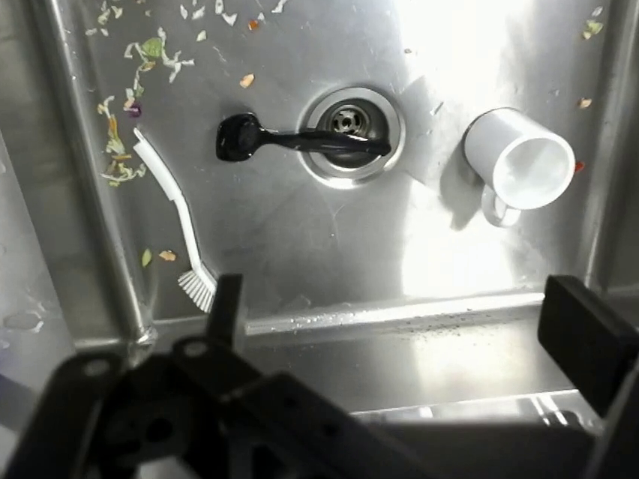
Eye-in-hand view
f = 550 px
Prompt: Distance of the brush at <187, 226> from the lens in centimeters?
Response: 68.0 cm

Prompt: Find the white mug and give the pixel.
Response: <502, 151>

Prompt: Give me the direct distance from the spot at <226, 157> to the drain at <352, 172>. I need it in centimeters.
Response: 15.4 cm

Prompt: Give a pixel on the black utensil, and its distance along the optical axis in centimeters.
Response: <299, 141>, 63.9 cm

